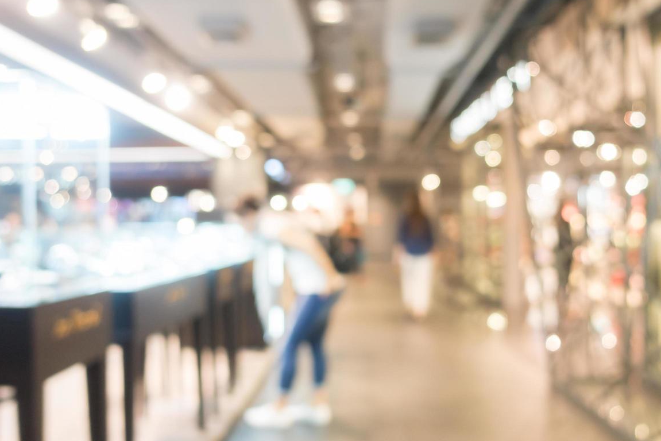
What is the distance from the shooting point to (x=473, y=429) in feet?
13.6

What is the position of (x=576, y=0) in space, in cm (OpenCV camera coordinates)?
(175, -156, 469)

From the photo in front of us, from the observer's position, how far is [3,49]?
300 centimetres

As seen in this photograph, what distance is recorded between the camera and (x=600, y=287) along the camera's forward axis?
5.73 meters

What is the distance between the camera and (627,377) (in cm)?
415

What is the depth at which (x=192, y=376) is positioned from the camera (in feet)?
18.7

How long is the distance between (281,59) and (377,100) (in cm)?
479

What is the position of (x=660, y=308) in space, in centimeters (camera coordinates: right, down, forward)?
(247, 65, 488)

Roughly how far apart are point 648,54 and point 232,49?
3566mm

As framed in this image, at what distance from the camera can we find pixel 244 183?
8360 mm

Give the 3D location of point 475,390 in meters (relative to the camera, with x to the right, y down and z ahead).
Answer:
(1.12, 1.32, 5.11)

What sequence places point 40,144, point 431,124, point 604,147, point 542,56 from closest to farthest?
point 40,144
point 604,147
point 542,56
point 431,124

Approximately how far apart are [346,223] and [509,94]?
8.22 metres

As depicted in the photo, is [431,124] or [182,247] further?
[431,124]

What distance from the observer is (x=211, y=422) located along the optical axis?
419cm

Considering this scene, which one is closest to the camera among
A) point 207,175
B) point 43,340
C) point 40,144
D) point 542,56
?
point 43,340

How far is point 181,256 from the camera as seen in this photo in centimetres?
474

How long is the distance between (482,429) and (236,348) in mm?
1975

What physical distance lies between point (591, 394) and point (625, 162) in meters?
1.83

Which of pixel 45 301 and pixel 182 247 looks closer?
pixel 45 301

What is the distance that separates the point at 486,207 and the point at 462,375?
4.99 metres

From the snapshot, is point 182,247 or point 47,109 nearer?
point 47,109

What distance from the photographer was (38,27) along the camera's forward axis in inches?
129
